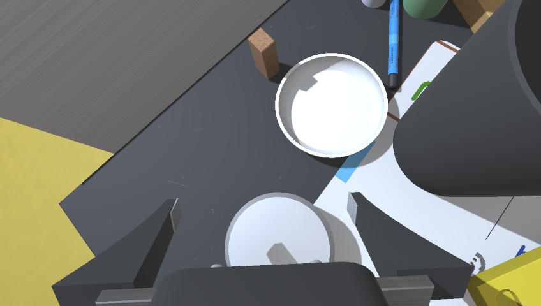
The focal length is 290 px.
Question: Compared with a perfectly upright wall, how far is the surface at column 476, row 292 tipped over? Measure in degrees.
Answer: 1

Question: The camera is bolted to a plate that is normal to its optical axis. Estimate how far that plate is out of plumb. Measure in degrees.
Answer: 77

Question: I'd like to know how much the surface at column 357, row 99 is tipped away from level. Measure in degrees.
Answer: 0

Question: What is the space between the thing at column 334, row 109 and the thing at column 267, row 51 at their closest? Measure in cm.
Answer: 1.4

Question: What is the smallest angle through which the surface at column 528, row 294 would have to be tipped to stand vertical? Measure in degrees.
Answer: 90

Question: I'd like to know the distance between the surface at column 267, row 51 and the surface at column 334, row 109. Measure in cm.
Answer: 8.1

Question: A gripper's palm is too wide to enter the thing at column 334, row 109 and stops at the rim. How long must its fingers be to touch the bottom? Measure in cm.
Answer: 1.5

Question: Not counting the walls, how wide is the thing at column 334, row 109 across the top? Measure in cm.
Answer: 9.2

